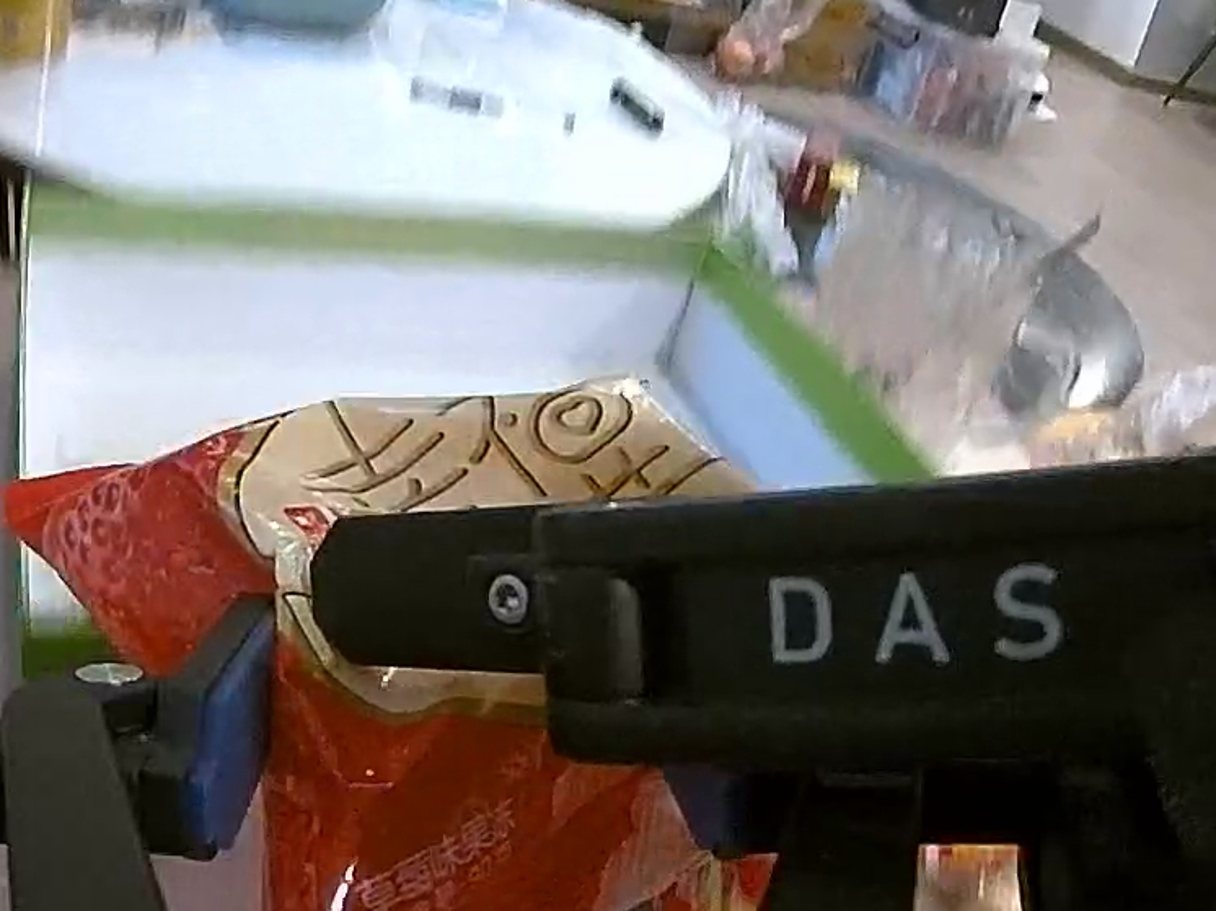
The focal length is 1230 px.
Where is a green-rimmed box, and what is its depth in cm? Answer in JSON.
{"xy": [171, 328], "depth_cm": 45.3}
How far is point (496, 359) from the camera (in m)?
0.51
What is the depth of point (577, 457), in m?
0.17
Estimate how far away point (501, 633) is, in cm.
12.1
